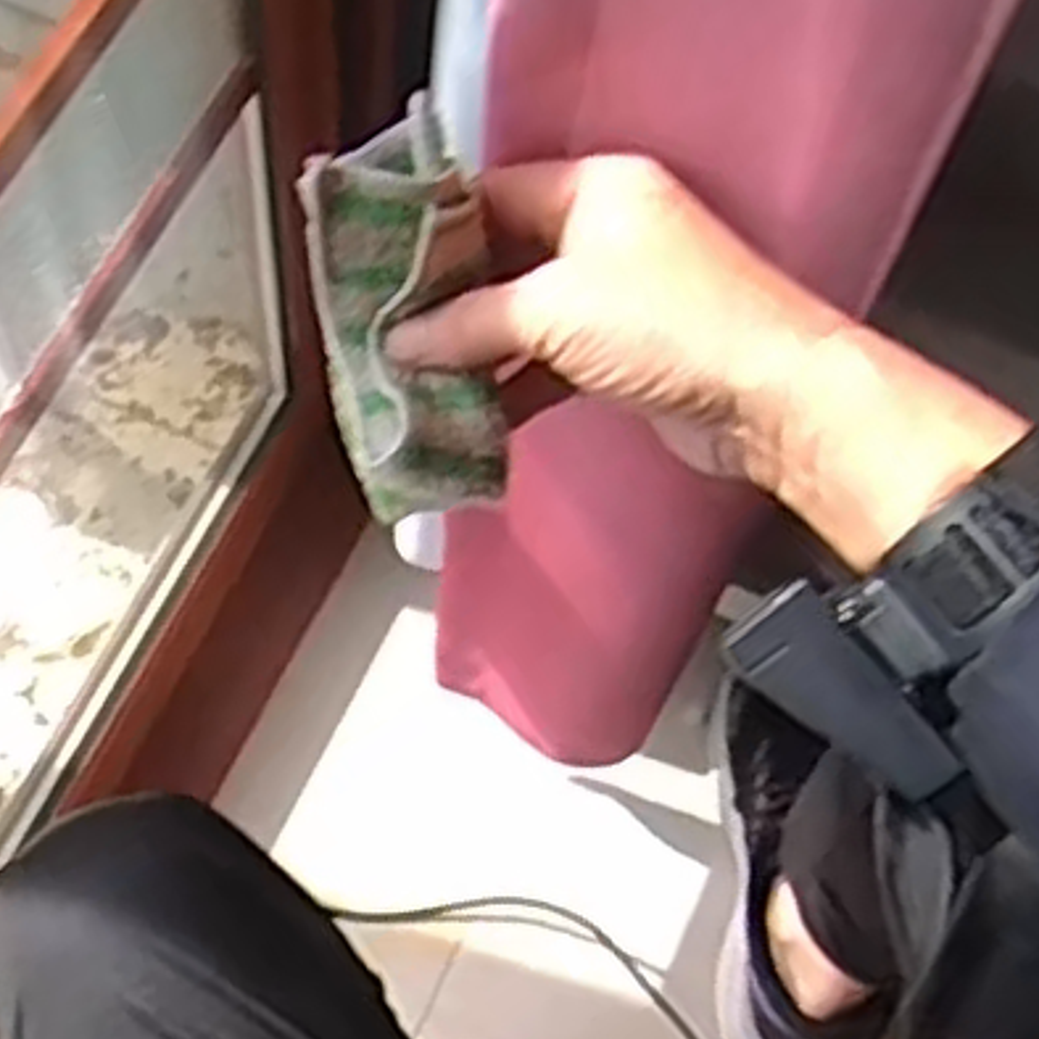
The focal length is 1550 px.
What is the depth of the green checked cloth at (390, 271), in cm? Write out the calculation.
Opposite edges: (417, 91), (491, 502)
True size ≈ 12.8 cm
Size in pixels = √((491 − 417)² + (502 − 91)²) = 418 px
Depth = focal length × true size ÷ size in pixels = 1550 × 12.8 ÷ 418 = 47.5 cm
